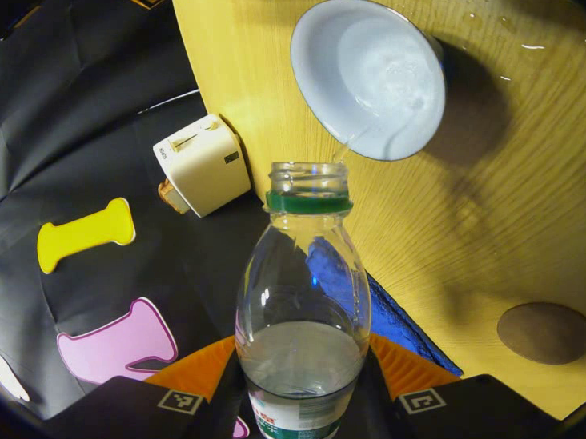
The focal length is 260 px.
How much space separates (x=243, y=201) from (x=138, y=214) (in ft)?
0.839

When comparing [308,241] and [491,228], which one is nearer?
[308,241]

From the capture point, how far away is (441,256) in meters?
0.179

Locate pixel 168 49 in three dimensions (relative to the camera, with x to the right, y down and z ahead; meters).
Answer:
(-0.376, -0.570, 0.532)

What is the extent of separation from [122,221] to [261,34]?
51.7 centimetres

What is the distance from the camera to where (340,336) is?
90mm

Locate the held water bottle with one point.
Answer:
(303,301)

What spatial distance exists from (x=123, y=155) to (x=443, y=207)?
30.68 inches

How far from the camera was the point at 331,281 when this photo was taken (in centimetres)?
9.1

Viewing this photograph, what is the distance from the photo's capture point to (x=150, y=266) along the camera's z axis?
1.493 ft

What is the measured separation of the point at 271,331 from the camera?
8.9 centimetres

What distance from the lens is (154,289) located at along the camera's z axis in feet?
1.398

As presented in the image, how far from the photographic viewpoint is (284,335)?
0.290 ft

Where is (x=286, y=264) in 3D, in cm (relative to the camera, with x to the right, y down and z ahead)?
(-0.2, 1.8, 9.1)

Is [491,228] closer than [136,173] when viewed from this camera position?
Yes

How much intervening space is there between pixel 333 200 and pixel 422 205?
11.0cm

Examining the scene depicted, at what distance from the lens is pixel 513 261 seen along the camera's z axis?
113mm

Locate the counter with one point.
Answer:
[550,190]

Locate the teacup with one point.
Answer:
[368, 79]

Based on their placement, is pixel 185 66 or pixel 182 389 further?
pixel 185 66
